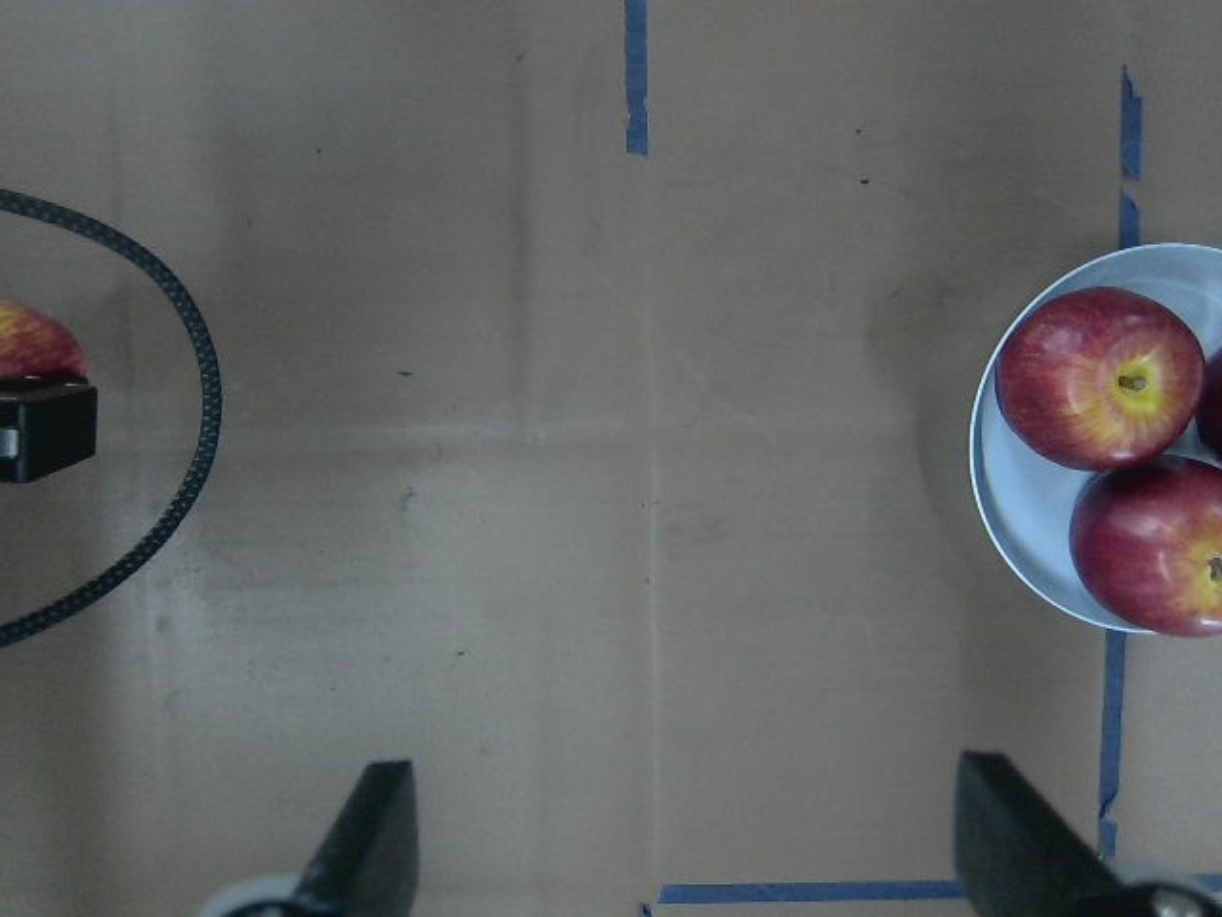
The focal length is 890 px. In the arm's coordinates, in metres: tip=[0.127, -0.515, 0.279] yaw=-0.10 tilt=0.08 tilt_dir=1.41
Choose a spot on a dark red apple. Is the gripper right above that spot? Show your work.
Dark red apple: pixel (1100, 371)
Going straight down, the gripper lands at: (642, 563)
Error right in the picture: about 0.187 m
Error up in the picture: about 0.085 m
Picture right, in the arm's axes = (cos(yaw), sin(yaw)) = (cos(-0.10), sin(-0.10)) = (0.995, -0.100)
Picture up, in the arm's axes = (-sin(yaw), cos(yaw)) = (0.100, 0.995)
Move = error right * picture right + error up * picture up = 0.187 * (0.995, -0.100) + 0.085 * (0.100, 0.995) = (0.195, 0.066) m
New position = tip + move = (0.127, -0.515) + (0.195, 0.066) = (0.322, -0.449) m
Length of the move = sqrt(0.195^2 + 0.066^2) = 0.206 m
Lined up (within 0.02 m)? 0.206 >= 0.02, so no
